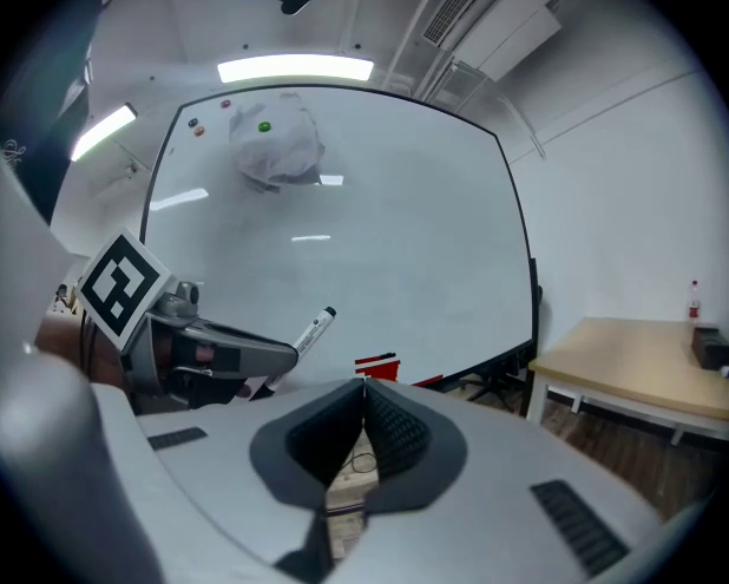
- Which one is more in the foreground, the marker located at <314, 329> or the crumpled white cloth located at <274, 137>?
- the marker
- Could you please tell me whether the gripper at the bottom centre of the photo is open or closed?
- The gripper is closed, with its fingertips touching.
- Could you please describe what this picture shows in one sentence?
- A wide-angle view over a gripper shows a large whiteboard with a crumpled white sheet and round magnets on it, another gripper holding a marker on the left, and a wooden-topped table on the right.
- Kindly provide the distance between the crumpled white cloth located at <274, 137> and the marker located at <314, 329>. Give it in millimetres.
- 470 millimetres
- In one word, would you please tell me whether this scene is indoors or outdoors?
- Indoors
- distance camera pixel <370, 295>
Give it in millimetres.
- 386 millimetres
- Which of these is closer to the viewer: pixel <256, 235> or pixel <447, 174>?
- pixel <256, 235>
